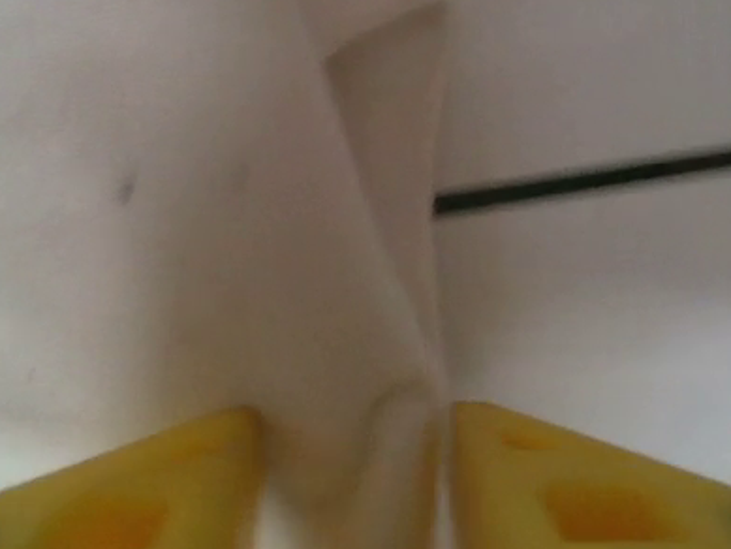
| horizontal and vertical fingertip correction for the cloth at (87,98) | Left 4.3 cm, then up 2.9 cm. |
| jaw tips to the cloth forward along the approach axis | 4.6 cm. |
